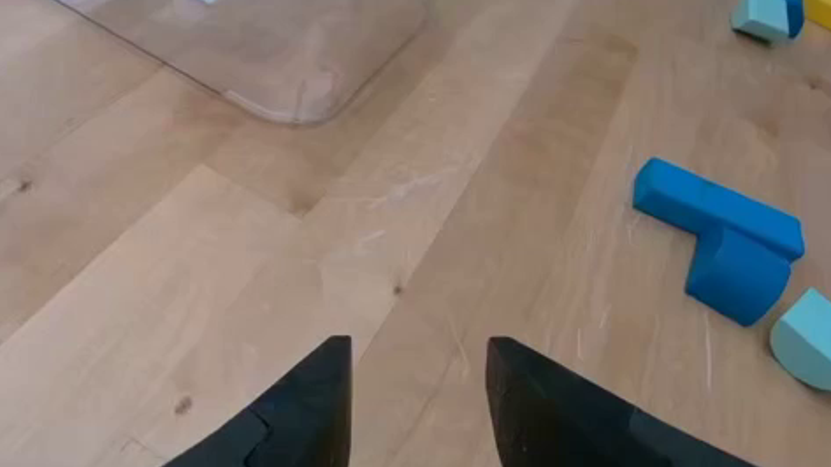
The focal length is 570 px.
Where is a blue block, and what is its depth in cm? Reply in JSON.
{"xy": [680, 197], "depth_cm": 25.5}
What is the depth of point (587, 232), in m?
0.250
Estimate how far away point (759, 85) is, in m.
0.359
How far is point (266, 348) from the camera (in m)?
0.186
